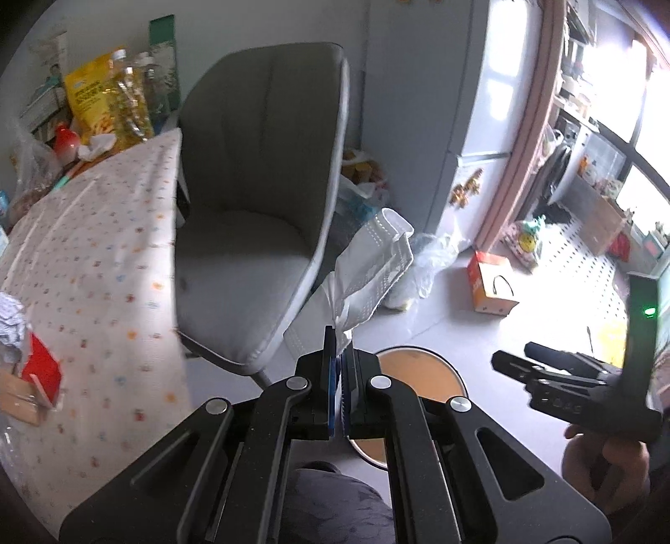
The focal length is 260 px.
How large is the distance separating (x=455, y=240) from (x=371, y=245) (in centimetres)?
109.3

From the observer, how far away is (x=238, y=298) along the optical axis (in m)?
0.50

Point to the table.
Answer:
(92, 250)

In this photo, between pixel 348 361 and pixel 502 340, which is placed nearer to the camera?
pixel 348 361

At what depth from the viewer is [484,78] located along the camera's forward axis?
488mm

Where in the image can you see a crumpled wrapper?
[10,327]

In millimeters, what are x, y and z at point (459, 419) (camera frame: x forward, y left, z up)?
(57, -35, -43)

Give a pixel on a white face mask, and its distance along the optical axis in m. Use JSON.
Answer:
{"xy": [369, 272], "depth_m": 0.121}

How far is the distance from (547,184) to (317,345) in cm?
177.8

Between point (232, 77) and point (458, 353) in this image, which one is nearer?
point (232, 77)

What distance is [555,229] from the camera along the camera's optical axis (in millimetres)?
1427

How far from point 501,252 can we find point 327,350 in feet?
4.86

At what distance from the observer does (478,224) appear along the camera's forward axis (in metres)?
1.11

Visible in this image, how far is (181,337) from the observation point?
1.461ft

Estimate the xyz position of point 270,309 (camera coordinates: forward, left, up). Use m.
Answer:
(0.486, 0.125, -0.080)

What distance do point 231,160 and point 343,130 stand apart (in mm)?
335

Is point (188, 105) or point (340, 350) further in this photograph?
point (188, 105)

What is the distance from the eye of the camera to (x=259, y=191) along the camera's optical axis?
65.0cm

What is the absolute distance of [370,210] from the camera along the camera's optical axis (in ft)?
2.96

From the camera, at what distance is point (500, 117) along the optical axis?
0.64 meters
